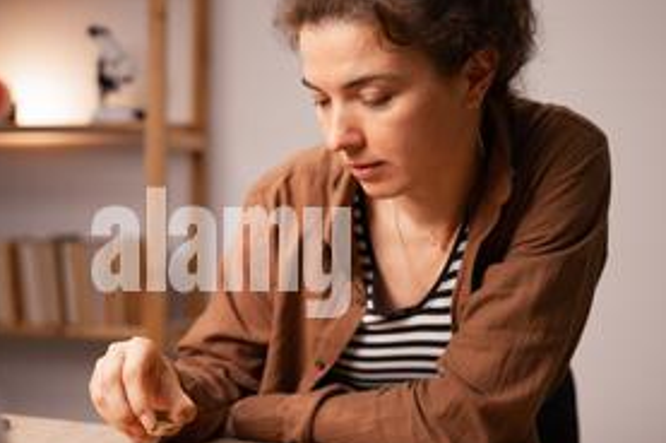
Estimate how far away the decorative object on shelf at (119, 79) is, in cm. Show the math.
Endpoints: (104, 25), (112, 123)
Real size ≈ 31.4 cm
Size in pixels = √((112 − 104)² + (123 − 25)²) = 98 px
Focal length ≈ 990 px
Depth = focal length × real size ÷ size in pixels = 990 × 31.4 ÷ 98 = 317.2 cm
